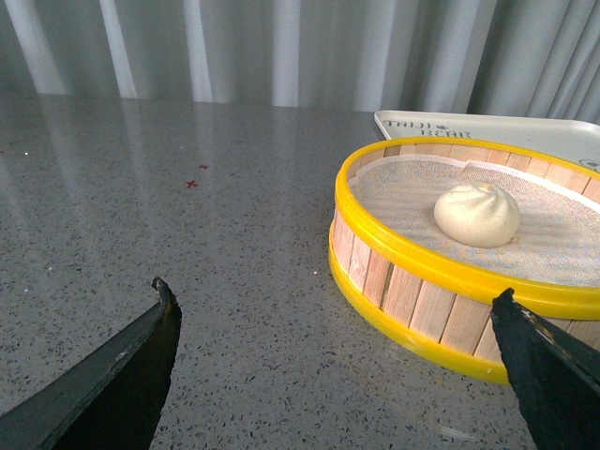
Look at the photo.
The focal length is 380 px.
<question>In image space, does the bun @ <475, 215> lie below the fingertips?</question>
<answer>No.</answer>
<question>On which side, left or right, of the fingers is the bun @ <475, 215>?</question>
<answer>Right.</answer>
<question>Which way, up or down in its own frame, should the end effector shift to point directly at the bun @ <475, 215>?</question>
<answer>Down.</answer>
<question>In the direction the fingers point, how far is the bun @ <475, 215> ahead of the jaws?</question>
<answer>Roughly 154 mm.</answer>
